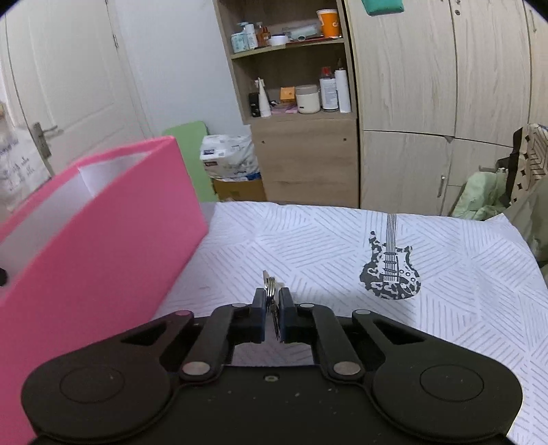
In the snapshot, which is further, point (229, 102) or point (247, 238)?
point (229, 102)

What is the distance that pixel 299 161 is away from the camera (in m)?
1.08

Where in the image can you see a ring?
[270,291]

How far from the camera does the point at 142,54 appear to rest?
3.780 ft

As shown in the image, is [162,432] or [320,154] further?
[320,154]

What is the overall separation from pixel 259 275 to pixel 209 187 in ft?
4.95

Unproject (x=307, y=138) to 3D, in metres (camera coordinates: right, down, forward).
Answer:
(0.158, -0.414, 1.000)

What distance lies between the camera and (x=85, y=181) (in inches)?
11.43

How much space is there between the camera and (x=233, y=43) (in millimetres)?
830

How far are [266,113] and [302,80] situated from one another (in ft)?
0.84

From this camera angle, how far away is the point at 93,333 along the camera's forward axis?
13.0cm

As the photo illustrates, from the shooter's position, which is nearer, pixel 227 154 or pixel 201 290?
pixel 201 290

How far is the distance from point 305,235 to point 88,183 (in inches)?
12.14

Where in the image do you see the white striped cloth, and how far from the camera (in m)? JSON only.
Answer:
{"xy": [308, 239], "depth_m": 0.238}

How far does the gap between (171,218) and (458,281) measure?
0.822ft

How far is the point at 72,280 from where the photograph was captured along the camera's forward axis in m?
0.12

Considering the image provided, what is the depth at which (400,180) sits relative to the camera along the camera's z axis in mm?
966

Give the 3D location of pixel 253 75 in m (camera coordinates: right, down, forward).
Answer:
(-0.074, -0.759, 1.015)

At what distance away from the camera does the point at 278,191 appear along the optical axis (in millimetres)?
1227

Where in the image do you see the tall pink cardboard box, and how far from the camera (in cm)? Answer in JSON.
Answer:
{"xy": [102, 239], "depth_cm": 13.8}

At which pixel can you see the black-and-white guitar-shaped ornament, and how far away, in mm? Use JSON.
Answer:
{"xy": [388, 270], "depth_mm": 195}
